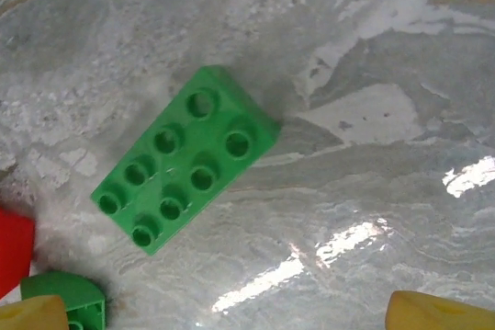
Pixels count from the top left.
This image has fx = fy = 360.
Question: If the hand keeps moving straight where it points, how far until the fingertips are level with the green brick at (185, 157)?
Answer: 3.7 centimeters in the pointing direction.

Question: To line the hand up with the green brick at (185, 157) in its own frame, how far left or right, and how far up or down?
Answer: Go 1.3 centimeters left and 2.8 centimeters up.

